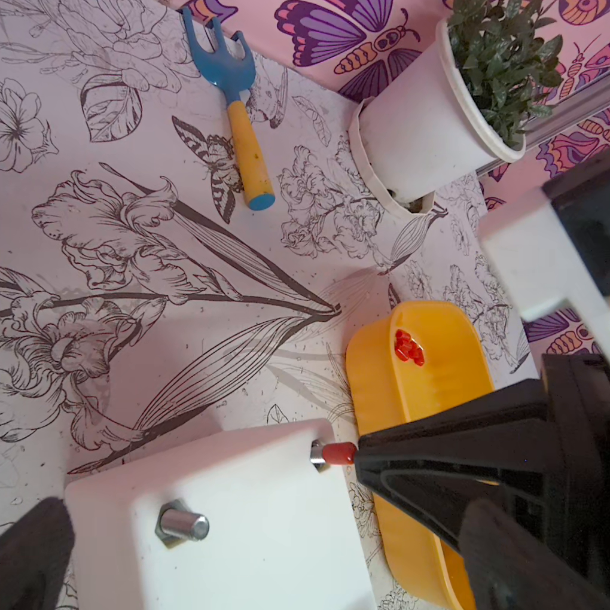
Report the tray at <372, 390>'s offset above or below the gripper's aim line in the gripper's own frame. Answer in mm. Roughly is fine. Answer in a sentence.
It's 140 mm down in the gripper's frame.

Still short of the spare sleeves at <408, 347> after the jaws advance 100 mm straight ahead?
yes

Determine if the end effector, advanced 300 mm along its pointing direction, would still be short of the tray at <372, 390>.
no

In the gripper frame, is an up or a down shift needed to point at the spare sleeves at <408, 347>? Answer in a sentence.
Move the gripper down.

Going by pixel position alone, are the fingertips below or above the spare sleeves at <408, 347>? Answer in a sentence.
The fingertips appear below the spare sleeves at <408, 347> in the photo.

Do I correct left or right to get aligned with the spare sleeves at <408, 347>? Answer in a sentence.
The answer is right.

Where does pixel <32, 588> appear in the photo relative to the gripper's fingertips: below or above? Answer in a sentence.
In the photo, pixel <32, 588> is below the gripper's fingertips.

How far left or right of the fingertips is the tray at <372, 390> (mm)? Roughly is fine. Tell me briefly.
91 mm right, approximately.

